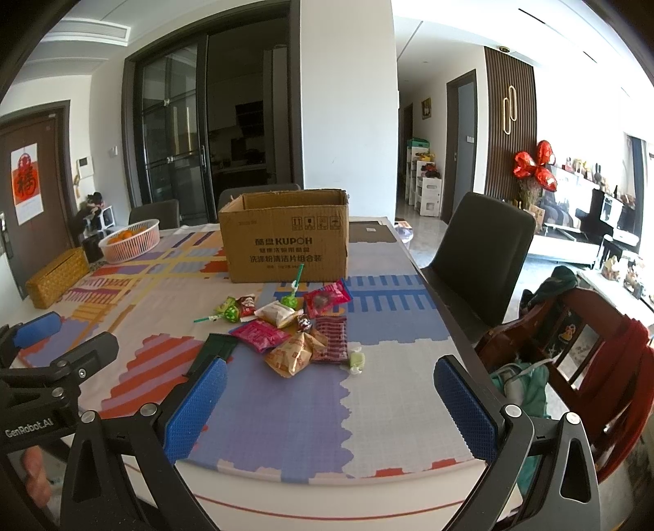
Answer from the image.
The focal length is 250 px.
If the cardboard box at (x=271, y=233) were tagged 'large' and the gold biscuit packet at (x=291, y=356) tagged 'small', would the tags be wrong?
no
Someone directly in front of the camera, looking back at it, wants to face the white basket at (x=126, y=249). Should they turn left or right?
right
